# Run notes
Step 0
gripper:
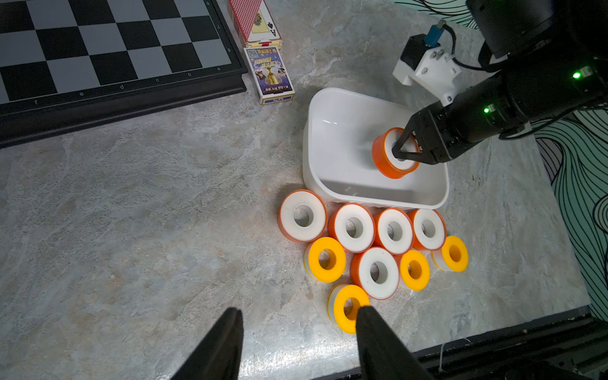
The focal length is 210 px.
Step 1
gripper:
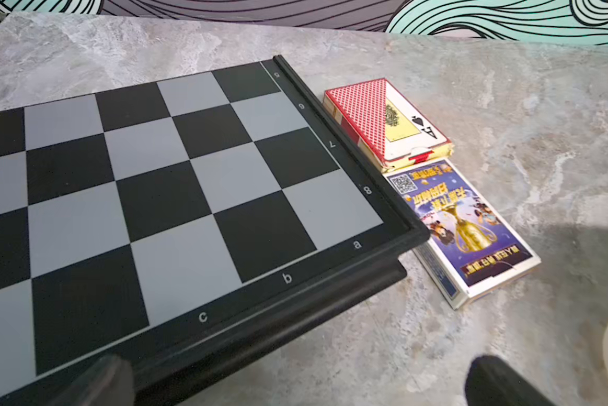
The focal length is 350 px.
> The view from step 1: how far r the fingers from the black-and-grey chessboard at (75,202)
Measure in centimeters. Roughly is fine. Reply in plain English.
From the fingertips, the distance to the black-and-grey chessboard at (75,202) comes to 15 cm.
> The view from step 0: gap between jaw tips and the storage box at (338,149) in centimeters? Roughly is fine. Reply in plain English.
From the fingertips, the distance to the storage box at (338,149) comes to 32 cm.
